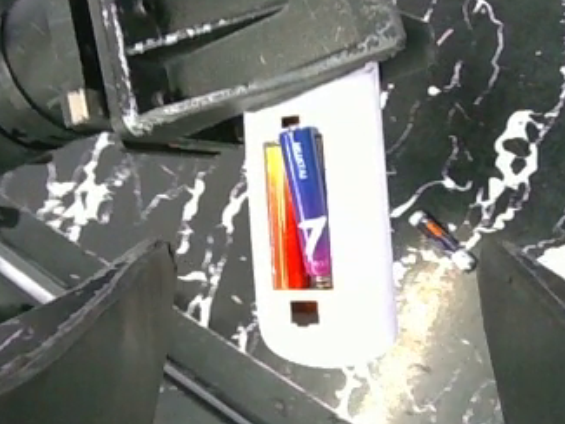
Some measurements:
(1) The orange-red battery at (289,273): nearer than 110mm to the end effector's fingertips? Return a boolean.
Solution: true
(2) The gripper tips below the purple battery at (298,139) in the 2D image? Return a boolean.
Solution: True.
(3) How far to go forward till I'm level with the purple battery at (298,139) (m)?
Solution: 0.050m more.
